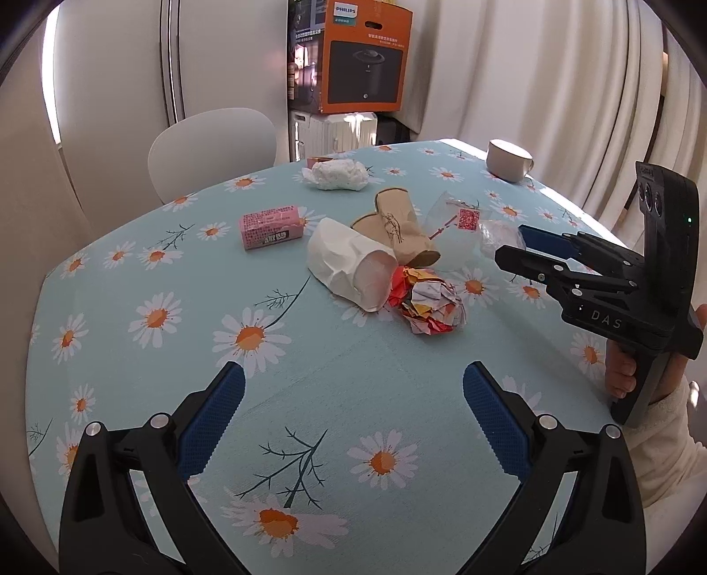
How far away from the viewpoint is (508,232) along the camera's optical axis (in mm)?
187

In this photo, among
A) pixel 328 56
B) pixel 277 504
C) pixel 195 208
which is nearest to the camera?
pixel 277 504

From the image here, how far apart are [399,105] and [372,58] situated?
29.5 cm

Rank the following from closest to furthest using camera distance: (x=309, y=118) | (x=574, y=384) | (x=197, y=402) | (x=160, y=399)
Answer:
(x=197, y=402) → (x=160, y=399) → (x=574, y=384) → (x=309, y=118)

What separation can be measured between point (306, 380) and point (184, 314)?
0.409 feet

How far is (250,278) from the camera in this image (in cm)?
23.9

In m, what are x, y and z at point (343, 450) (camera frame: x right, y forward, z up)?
(-0.005, 0.145, -0.099)

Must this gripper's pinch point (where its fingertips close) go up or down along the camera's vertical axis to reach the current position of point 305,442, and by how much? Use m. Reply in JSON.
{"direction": "down", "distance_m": 0.060}

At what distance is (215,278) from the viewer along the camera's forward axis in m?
0.236

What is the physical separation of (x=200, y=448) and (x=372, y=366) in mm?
136

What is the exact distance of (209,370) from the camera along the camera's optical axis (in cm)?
17.3

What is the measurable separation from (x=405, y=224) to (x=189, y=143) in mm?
698

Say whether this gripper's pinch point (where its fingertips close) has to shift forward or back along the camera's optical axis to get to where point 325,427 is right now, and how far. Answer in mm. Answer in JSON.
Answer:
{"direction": "forward", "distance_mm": 24}

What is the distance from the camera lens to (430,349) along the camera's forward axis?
7.83 inches

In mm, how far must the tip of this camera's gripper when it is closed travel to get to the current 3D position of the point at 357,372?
58

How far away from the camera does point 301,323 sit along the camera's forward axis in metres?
0.209

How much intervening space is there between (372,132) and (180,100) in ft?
2.659

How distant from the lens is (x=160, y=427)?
0.195ft

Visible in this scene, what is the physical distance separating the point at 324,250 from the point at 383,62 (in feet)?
3.593

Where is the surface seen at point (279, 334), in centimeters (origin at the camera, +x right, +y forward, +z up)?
(-5.6, 20.0, -3.5)

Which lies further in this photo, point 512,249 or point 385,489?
point 512,249

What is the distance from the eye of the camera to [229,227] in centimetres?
29.4

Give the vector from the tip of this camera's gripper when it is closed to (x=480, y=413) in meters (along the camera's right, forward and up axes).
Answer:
(0.051, -0.039, -0.015)

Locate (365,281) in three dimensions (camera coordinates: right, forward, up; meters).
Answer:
(0.009, 0.199, 0.004)

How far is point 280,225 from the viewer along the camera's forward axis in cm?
25.8

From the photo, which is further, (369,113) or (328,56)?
(369,113)

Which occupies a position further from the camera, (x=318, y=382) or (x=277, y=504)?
(x=318, y=382)
